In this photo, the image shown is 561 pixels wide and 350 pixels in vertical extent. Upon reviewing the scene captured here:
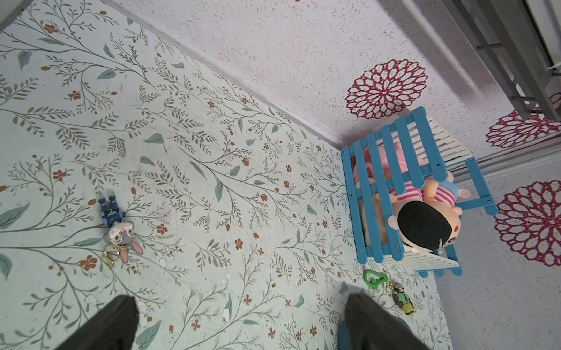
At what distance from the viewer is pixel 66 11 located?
0.324 m

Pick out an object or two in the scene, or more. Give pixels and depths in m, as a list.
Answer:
- rabbit keychain (119, 233): 0.254 m

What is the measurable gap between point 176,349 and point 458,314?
839mm

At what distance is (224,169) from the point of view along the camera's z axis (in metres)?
0.422

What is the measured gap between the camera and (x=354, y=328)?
0.317 ft

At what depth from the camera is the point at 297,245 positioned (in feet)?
1.560

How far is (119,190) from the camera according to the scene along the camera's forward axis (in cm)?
29.2

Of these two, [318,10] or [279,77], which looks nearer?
[318,10]

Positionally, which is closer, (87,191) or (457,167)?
(87,191)

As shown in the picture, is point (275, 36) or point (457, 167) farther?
point (457, 167)

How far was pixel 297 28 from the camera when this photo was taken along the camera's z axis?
474 millimetres

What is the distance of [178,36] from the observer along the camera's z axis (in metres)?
0.464

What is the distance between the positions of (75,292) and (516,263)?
1.001 metres

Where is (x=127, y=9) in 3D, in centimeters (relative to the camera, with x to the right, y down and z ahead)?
(-29.9, -30.5, 42.0)

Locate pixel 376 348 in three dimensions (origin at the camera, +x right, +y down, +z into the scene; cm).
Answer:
(3.1, 5.4, 8.3)

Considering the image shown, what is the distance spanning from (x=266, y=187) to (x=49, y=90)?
36.6 cm

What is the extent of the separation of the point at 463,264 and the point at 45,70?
3.616 ft

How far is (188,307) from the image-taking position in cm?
30.2
